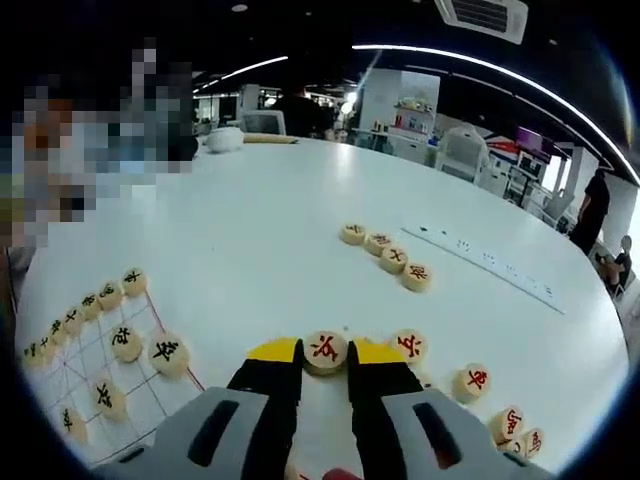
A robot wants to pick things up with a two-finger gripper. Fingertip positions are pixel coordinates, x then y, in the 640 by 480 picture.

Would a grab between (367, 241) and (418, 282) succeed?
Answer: No

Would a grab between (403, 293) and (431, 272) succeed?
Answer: Yes

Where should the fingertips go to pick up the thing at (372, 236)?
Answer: [[363, 271], [413, 251]]

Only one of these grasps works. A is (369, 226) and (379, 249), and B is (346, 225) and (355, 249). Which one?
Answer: B

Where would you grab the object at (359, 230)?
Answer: [[346, 222], [359, 254]]

